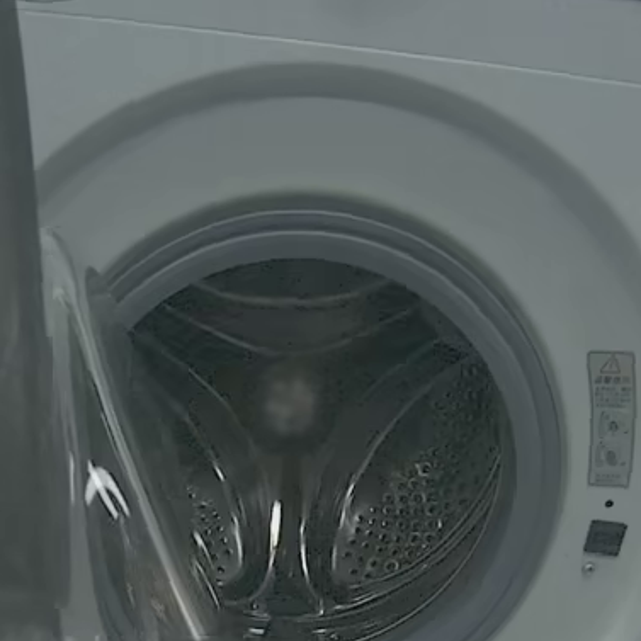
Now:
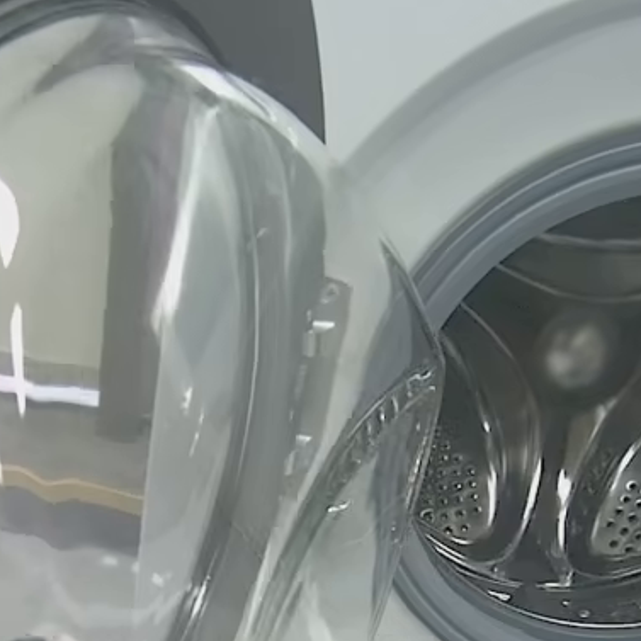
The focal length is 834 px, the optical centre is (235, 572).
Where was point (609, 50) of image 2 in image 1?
[184, 146]
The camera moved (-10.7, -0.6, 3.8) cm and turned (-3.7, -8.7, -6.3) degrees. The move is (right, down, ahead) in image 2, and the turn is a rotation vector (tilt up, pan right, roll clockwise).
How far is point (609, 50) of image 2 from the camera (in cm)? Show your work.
Match in image 1: (184, 146)
Lens distortion: too large to triangulate
Depth by eye ≈ 36.9 cm
